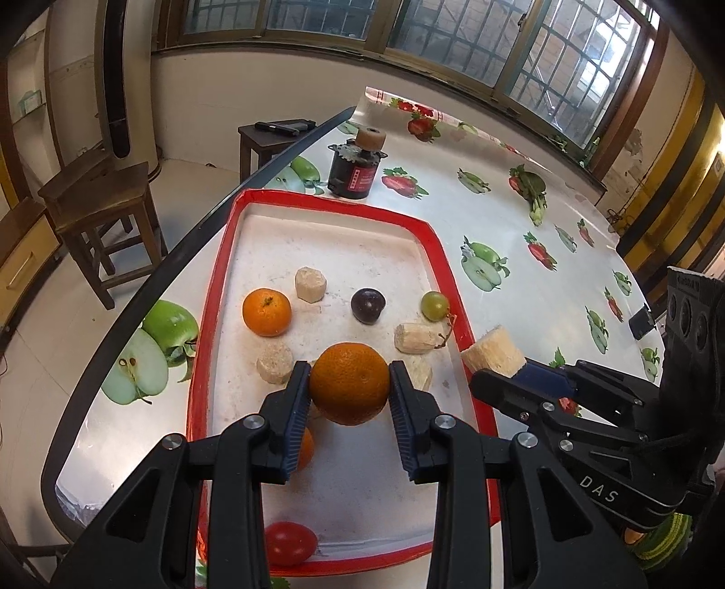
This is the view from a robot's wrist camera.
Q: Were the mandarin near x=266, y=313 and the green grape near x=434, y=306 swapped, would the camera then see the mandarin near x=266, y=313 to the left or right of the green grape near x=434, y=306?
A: right
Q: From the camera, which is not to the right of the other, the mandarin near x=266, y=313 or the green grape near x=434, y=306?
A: the mandarin
